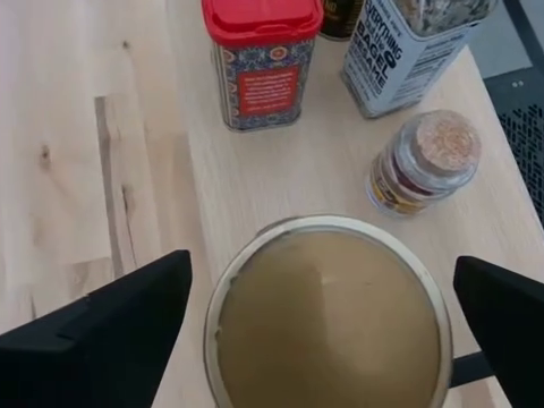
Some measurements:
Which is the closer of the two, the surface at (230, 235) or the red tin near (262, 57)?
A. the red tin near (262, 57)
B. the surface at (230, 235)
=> A.
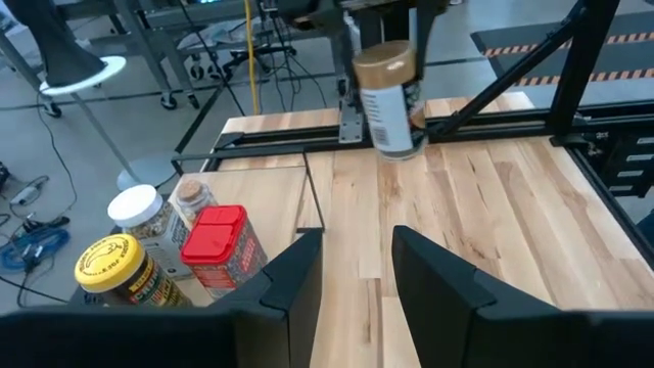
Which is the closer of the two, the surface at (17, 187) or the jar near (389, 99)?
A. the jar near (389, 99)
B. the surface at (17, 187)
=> A.
